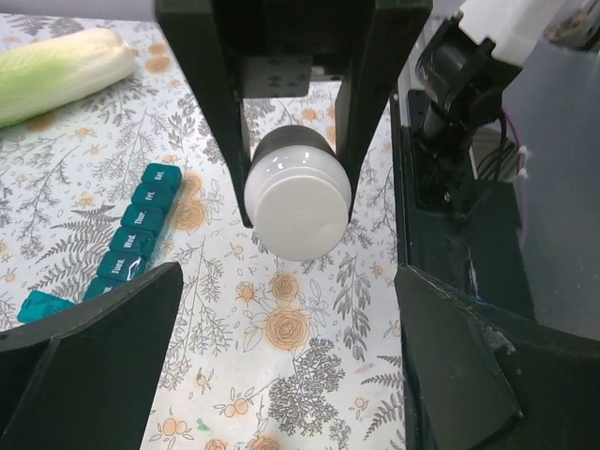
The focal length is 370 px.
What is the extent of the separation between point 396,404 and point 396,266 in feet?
0.43

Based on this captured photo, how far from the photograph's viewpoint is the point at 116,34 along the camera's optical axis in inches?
19.31

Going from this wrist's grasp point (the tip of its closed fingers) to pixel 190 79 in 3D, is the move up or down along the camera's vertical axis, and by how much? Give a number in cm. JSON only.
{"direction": "up", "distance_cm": 8.0}

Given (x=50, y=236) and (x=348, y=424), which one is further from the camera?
(x=50, y=236)

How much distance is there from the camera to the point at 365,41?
14.4 cm

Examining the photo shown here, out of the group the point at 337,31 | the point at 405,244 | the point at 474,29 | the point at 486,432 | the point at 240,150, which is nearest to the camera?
the point at 486,432

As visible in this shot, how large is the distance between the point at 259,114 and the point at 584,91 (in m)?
0.47

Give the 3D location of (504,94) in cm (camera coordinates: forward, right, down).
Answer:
(51.7, 30.2, -19.1)

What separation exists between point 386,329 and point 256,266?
142mm

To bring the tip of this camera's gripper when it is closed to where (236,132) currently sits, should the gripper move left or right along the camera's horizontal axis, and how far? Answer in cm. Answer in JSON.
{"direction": "left", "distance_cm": 2.5}

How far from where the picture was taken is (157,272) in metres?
0.13

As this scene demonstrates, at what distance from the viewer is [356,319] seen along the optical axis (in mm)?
352

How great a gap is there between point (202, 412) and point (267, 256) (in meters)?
0.16

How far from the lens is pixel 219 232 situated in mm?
402

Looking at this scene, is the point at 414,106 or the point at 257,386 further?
the point at 414,106

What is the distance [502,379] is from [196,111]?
0.50m

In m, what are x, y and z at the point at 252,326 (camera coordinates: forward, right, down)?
(0.348, -0.038, 0.093)

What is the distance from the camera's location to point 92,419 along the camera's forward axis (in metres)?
0.08

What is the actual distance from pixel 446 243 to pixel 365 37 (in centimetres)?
30.1

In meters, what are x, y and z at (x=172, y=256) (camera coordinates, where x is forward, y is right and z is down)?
(0.386, -0.126, 0.029)

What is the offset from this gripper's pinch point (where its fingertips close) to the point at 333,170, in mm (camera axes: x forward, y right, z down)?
(15, 19, -44)

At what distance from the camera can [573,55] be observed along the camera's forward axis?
56.2 centimetres

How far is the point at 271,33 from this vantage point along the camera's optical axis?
0.16 meters

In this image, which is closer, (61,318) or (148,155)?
(61,318)

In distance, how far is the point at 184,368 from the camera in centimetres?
32.9

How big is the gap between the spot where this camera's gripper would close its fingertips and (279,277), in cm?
22.8

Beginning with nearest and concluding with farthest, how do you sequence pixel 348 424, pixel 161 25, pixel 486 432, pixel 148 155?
pixel 486 432
pixel 161 25
pixel 348 424
pixel 148 155
